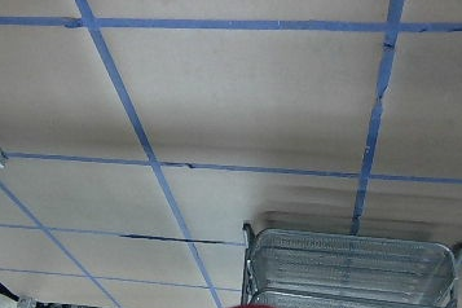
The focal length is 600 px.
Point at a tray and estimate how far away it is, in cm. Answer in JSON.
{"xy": [388, 269], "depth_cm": 84.0}
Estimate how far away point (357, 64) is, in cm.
49.1
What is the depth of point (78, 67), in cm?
55.2
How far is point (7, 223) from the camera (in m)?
0.96
